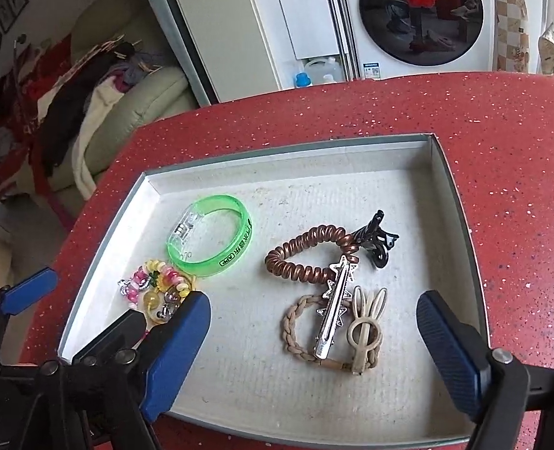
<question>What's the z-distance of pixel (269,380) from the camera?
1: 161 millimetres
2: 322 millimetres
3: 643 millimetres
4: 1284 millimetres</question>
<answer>1: 161 millimetres</answer>
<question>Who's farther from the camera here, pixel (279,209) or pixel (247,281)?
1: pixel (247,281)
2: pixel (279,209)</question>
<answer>2: pixel (279,209)</answer>
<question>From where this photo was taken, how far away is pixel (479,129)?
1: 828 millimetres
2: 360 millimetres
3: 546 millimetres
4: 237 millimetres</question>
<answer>4: 237 millimetres</answer>
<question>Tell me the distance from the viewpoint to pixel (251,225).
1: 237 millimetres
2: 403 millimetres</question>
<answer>1: 237 millimetres</answer>
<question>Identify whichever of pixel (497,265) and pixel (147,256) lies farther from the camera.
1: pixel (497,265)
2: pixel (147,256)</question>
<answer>2: pixel (147,256)</answer>
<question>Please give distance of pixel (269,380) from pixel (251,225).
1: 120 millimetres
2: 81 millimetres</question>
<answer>1: 120 millimetres</answer>
